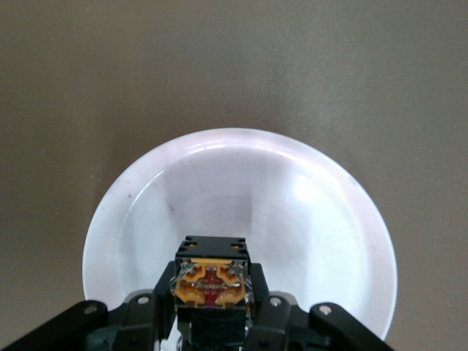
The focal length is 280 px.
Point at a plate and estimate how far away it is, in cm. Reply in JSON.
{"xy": [257, 186], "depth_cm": 17.0}
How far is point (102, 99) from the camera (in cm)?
17.3
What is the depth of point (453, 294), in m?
0.177
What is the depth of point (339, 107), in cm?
16.4
